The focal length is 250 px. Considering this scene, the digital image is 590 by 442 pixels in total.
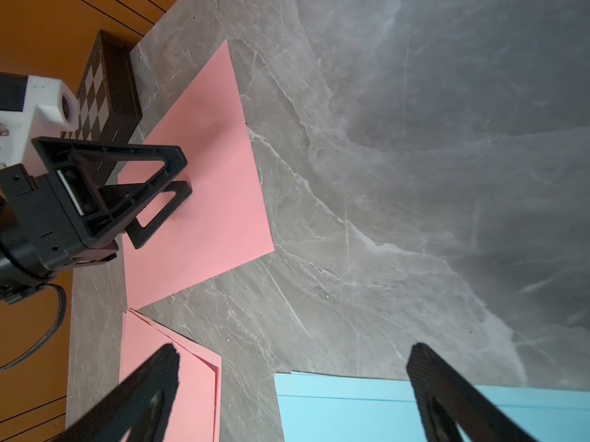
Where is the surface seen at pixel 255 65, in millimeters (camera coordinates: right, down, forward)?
(-36, -134, 226)

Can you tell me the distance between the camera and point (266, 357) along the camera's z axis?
20.3cm

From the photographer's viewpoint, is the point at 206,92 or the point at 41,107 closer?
the point at 41,107

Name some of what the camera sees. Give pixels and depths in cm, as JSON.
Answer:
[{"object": "black-and-grey checkered board", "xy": [100, 95], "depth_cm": 36.8}, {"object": "single pink sheet", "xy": [212, 206], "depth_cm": 25.5}]

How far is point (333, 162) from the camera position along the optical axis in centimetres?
17.4

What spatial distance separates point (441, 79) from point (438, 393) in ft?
0.462

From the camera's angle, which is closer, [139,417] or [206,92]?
[139,417]

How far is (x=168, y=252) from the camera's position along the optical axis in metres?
0.305

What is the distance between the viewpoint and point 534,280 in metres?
0.112

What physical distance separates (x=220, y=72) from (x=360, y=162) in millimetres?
189

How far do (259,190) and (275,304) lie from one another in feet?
0.292

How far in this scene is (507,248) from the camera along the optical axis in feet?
0.385

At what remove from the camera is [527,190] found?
0.374ft

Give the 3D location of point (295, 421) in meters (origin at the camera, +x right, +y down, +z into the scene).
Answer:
(0.000, 0.136, 0.184)

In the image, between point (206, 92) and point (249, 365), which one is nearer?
point (249, 365)

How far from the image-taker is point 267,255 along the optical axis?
20.7 cm

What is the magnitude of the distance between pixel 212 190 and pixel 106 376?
0.378 m

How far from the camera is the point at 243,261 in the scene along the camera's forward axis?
0.224 meters
